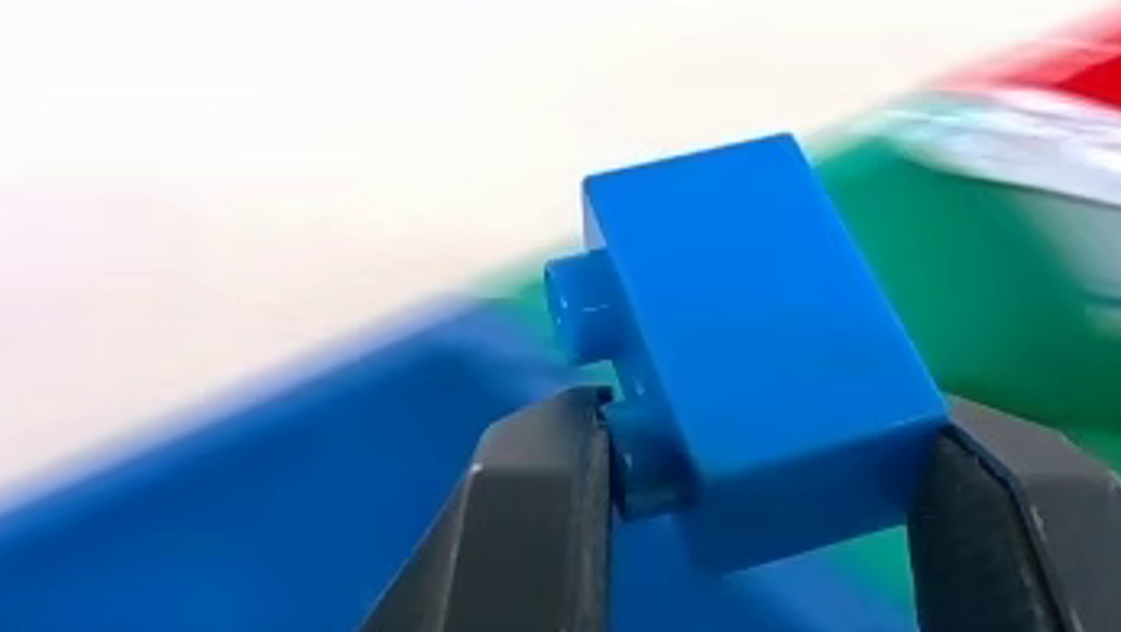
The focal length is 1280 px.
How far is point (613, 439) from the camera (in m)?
0.09
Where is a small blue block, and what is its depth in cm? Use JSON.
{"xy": [775, 416], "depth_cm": 9.0}
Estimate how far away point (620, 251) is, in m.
0.10
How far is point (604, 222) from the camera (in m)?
0.10
